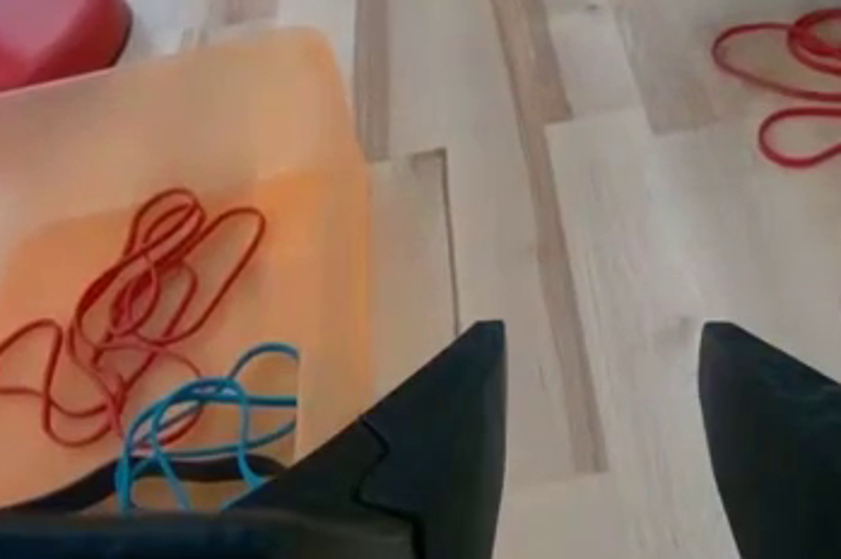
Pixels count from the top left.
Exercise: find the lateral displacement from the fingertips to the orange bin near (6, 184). left: 24.0 cm
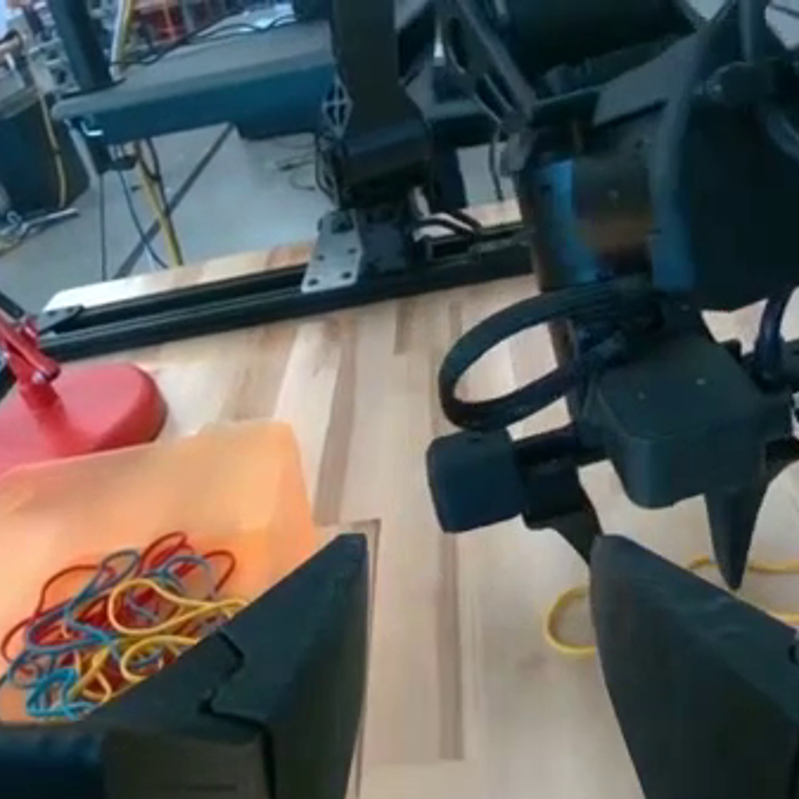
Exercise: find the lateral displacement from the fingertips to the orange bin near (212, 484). left: 12.6 cm
